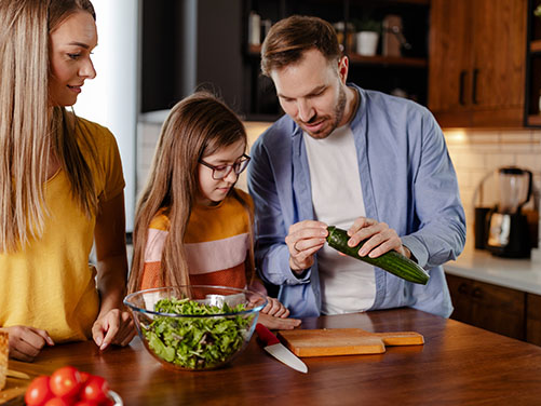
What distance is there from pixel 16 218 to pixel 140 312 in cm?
37

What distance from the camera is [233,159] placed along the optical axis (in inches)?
76.2

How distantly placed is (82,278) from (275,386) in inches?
22.8

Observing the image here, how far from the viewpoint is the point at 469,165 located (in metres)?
4.32

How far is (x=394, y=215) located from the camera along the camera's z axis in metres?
2.17

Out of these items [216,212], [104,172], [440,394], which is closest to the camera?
[440,394]

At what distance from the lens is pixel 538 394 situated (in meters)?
1.37

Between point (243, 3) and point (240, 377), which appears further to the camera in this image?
point (243, 3)

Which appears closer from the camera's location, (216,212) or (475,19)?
(216,212)

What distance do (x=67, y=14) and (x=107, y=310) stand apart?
2.42ft

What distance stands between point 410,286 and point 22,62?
137 centimetres

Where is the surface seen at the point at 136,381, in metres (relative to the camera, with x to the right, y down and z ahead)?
(-0.27, 0.36, 1.36)

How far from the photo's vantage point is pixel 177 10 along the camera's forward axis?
3706mm

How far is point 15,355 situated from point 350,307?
1087 millimetres

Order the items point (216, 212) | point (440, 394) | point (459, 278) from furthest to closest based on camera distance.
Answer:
1. point (459, 278)
2. point (216, 212)
3. point (440, 394)

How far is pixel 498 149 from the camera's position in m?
4.10

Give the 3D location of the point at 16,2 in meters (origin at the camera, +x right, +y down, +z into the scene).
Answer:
(-0.56, -0.45, 1.47)

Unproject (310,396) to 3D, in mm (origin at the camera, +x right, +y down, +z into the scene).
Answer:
(77, 376, 1311)

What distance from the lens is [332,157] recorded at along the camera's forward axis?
7.31ft

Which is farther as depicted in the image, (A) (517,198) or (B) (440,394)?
(A) (517,198)

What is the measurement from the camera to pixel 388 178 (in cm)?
217

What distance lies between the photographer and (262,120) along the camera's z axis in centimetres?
366

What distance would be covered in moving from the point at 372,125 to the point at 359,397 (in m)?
1.09
